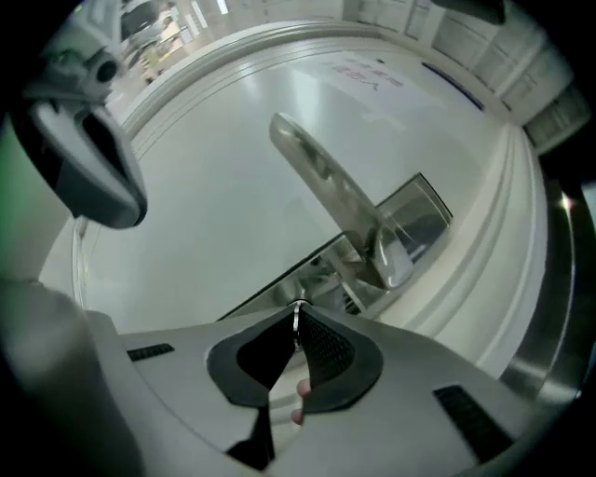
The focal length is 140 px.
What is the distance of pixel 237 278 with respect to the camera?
13.6 centimetres

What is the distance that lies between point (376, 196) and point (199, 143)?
28.2cm

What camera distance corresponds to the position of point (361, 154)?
0.486 feet

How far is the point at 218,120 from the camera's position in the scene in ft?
0.64

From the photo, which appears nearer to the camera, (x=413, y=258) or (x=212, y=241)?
(x=413, y=258)

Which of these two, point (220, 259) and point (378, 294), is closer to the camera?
point (378, 294)

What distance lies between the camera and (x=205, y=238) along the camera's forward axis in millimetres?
148

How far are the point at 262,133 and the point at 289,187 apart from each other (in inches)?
4.06

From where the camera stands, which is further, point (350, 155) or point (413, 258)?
point (350, 155)

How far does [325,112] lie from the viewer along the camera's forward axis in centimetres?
16.8

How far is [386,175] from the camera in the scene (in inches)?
5.52

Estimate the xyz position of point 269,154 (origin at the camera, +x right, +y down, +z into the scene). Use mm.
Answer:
(-36, -104, 160)

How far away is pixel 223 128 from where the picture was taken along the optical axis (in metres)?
0.19

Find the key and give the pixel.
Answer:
(295, 312)

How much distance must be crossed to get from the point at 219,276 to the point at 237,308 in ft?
0.13

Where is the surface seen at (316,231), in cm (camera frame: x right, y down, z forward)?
(1.7, -0.5, 13.6)

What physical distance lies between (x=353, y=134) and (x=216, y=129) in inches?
8.79

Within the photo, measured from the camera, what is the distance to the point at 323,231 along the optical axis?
13.5 centimetres
